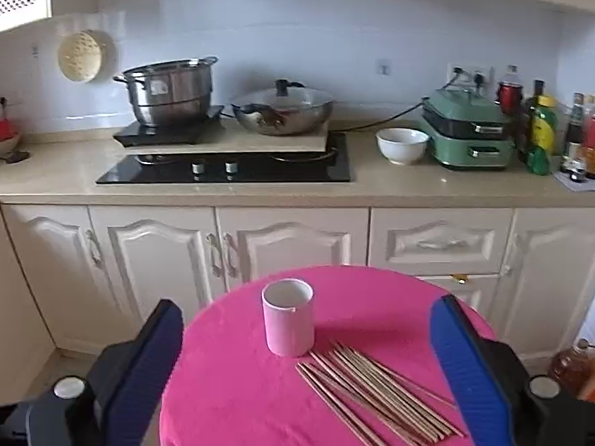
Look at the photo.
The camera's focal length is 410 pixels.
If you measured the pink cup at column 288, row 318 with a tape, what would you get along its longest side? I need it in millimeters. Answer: 132 mm
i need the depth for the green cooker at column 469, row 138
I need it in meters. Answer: 1.076 m
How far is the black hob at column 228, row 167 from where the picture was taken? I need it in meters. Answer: 1.134 m
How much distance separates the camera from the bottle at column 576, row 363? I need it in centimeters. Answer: 103.6 cm
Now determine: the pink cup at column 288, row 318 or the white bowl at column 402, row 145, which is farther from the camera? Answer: The white bowl
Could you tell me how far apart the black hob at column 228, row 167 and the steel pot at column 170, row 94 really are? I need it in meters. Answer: 0.289 m
